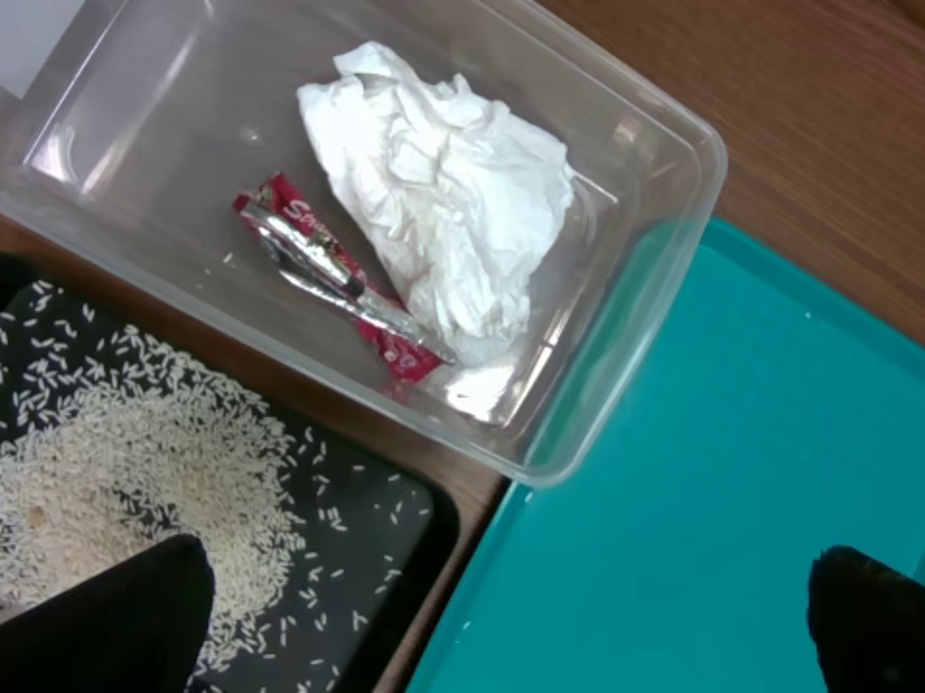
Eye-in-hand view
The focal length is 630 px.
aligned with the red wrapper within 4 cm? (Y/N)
N
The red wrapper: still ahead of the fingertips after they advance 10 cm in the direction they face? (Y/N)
Y
